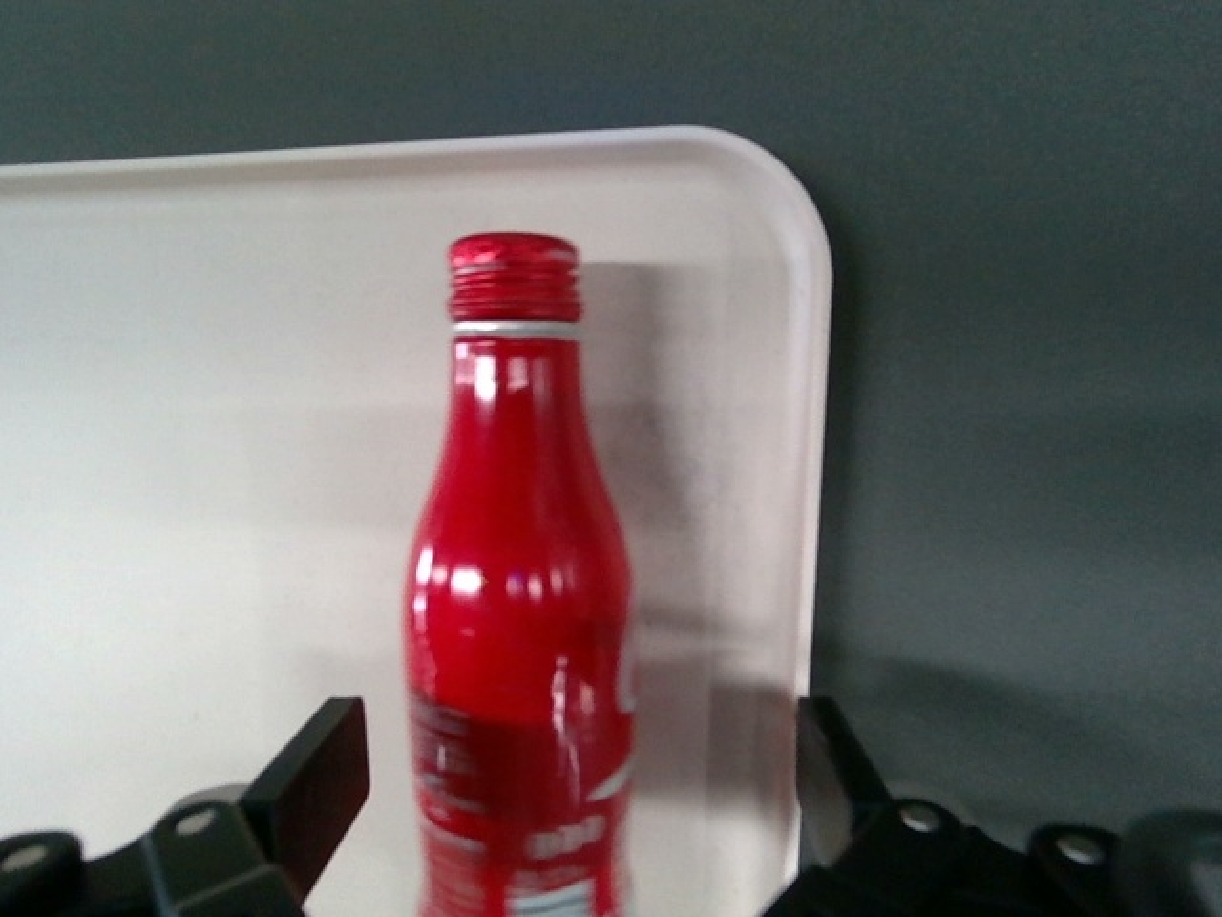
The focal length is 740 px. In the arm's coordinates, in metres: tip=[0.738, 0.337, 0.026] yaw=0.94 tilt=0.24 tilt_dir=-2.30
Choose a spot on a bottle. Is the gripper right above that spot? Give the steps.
Bottle: pixel (516, 602)
Spot straight below the gripper: (575, 709)
Gap right in the image ≈ -0.011 m
Gap up in the image ≈ 0.024 m
Image right, in the arm's axes = (cos(yaw), sin(yaw)) = (cos(0.94), sin(0.94)) = (0.590, 0.808)
Image up, in the arm's axes = (-sin(yaw), cos(yaw)) = (-0.808, 0.590)
Move = gap right · image right + gap up · image up = -0.011 · (0.590, 0.808) + 0.024 · (-0.808, 0.590) = (-0.026, 0.005) m
Target = tip + move = (0.738, 0.337) + (-0.026, 0.005) = (0.712, 0.342) m
Distance to move = √((-0.026)² + 0.005²) = 0.026 m
Lined up (within 0.02 m)? 0.026 ≥ 0.02, so no
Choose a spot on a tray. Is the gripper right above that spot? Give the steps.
Tray: pixel (226, 333)
Spot straight below the gripper: (575, 709)
Gap right in the image ≈ -0.118 m
Gap up in the image ≈ 0.086 m
Image right, in the arm's axes = (cos(yaw), sin(yaw)) = (cos(0.94), sin(0.94)) = (0.590, 0.808)
Image up, in the arm's axes = (-sin(yaw), cos(yaw)) = (-0.808, 0.590)
Move = gap right · image right + gap up · image up = -0.118 · (0.590, 0.808) + 0.086 · (-0.808, 0.590) = (-0.139, -0.045) m
Target = tip + move = (0.738, 0.337) + (-0.139, -0.045) = (0.599, 0.292) m
Distance to move = √((-0.139)² + (-0.045)²) = 0.146 m
Lined up (within 0.02 m)? 0.146 ≥ 0.02, so no
